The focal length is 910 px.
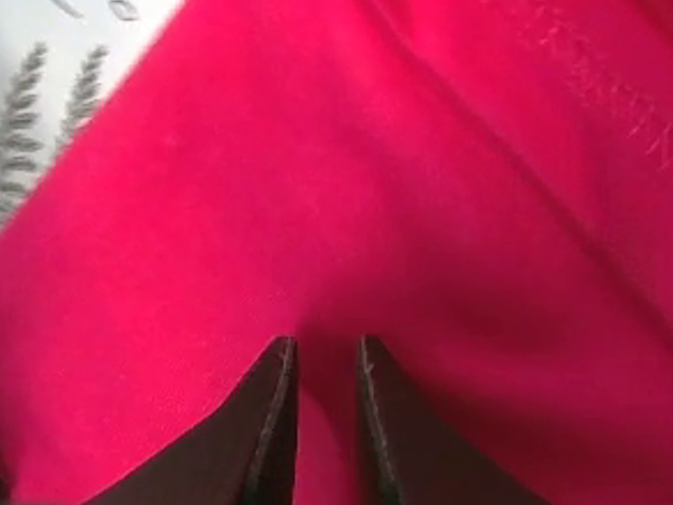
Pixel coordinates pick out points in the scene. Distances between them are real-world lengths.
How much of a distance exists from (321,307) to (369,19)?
4.8 cm

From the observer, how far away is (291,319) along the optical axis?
6.19 inches

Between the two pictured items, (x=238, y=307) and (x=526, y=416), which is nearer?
(x=526, y=416)

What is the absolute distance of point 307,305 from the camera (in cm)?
15.5

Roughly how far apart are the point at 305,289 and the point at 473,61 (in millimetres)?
47

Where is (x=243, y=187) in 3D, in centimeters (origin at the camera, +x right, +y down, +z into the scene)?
(-1.7, -1.1, 16.0)

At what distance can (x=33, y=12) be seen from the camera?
0.635ft

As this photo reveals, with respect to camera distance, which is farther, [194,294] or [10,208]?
[10,208]

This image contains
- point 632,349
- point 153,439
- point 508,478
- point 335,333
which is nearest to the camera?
point 508,478

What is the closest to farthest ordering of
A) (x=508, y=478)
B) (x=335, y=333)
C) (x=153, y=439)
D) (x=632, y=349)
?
(x=508, y=478) < (x=632, y=349) < (x=335, y=333) < (x=153, y=439)

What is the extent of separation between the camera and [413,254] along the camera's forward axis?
0.142m

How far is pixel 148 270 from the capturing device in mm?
173

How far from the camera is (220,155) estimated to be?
16.3 cm

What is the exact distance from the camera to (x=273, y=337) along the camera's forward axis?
0.525 ft

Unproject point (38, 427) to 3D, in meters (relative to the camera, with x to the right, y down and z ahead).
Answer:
(-0.063, 0.037, 0.190)

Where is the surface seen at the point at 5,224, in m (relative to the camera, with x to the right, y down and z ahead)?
(-0.071, -0.006, 0.193)

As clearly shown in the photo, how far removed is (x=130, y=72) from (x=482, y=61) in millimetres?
73

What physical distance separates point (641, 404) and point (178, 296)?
0.279 ft

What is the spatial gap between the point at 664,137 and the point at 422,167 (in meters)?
0.036

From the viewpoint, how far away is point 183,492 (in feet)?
0.276

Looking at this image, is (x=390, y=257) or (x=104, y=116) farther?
(x=104, y=116)

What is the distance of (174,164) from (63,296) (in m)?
0.040

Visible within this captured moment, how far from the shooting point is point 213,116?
0.534ft
